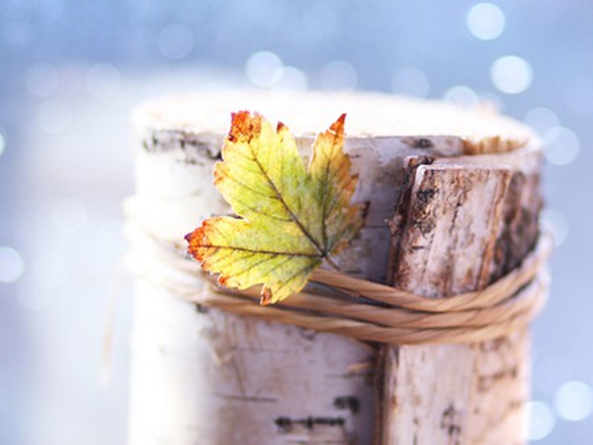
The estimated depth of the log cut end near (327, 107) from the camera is 0.332 m.
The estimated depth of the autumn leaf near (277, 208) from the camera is 0.265 m.
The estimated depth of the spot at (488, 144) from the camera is 0.287 m.
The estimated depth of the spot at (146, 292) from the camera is 0.302 m.
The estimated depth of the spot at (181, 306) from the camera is 0.291 m.
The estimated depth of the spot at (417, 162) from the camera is 0.266 m.
